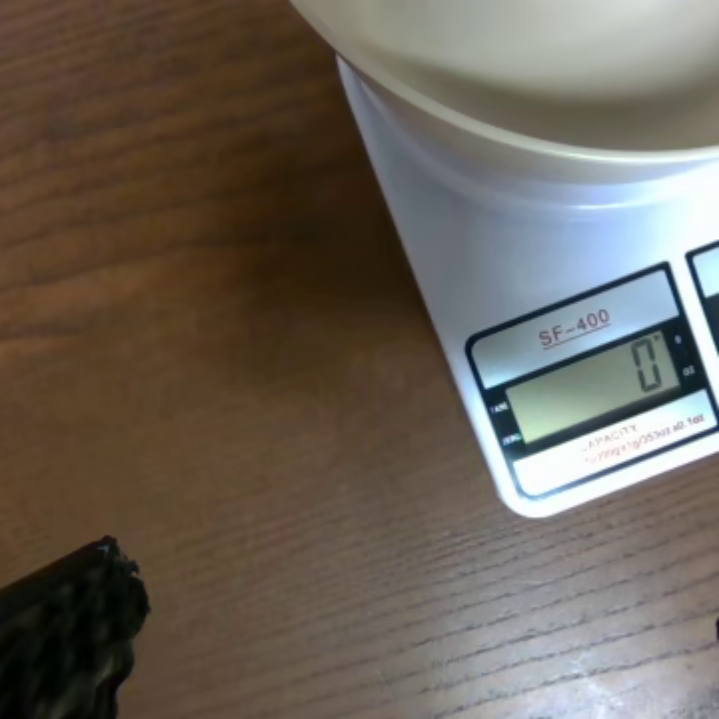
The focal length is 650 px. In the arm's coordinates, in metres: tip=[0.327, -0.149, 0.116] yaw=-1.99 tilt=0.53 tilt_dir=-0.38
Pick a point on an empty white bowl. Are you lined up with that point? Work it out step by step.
Empty white bowl: pixel (632, 58)
Spot straight below the gripper: (440, 489)
Offset right in the image ≈ 0.055 m
Offset up in the image ≈ 0.128 m
Image right, in the arm's axes = (cos(yaw), sin(yaw)) = (cos(-1.99), sin(-1.99)) = (-0.407, -0.913)
Image up, in the arm's axes = (-sin(yaw), cos(yaw)) = (0.913, -0.407)
Move = offset right × image right + offset up × image up = 0.055 × (-0.407, -0.913) + 0.128 × (0.913, -0.407) = (0.094, -0.102) m
Goal = tip + move = (0.327, -0.149) + (0.094, -0.102) = (0.421, -0.251) m
Distance to move = √(0.094² + (-0.102)²) = 0.139 m
Lined up (within 0.02 m)? 0.139 ≥ 0.02, so no
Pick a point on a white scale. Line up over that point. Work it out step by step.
White scale: pixel (432, 190)
Spot straight below the gripper: (440, 489)
Offset right in the image ≈ -0.003 m
Offset up in the image ≈ 0.094 m
Image right, in the arm's axes = (cos(yaw), sin(yaw)) = (cos(-1.99), sin(-1.99)) = (-0.407, -0.913)
Image up, in the arm's axes = (-sin(yaw), cos(yaw)) = (0.913, -0.407)
Move = offset right × image right + offset up × image up = -0.003 × (-0.407, -0.913) + 0.094 × (0.913, -0.407) = (0.087, -0.036) m
Goal = tip + move = (0.327, -0.149) + (0.087, -0.036) = (0.414, -0.185) m
Distance to move = √(0.087² + (-0.036)²) = 0.094 m
Lined up already (within 0.02 m)? 0.094 ≥ 0.02, so no
